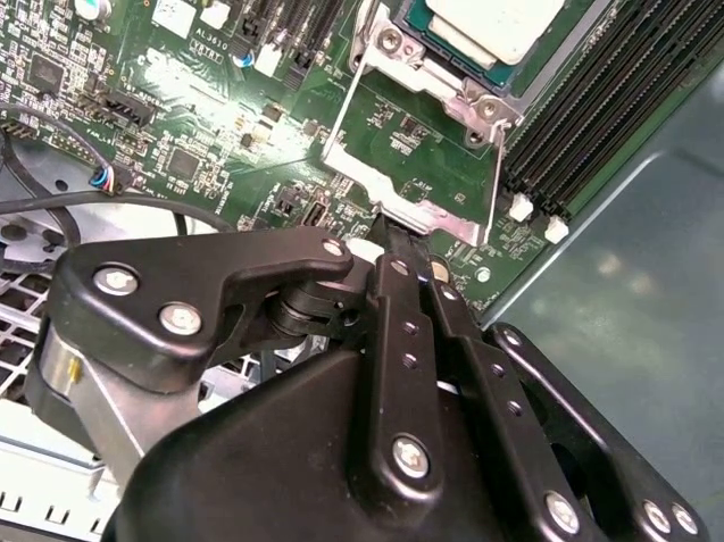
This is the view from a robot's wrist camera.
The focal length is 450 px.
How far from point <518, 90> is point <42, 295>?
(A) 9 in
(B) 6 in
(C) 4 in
(A) 9 in

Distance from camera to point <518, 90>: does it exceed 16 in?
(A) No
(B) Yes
(A) No

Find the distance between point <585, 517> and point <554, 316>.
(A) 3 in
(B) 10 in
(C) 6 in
(C) 6 in

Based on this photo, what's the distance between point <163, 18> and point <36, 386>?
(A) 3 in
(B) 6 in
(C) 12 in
(B) 6 in

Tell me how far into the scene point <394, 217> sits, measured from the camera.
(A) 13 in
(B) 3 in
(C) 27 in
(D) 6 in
(D) 6 in

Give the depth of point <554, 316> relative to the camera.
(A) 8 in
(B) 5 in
(A) 8 in

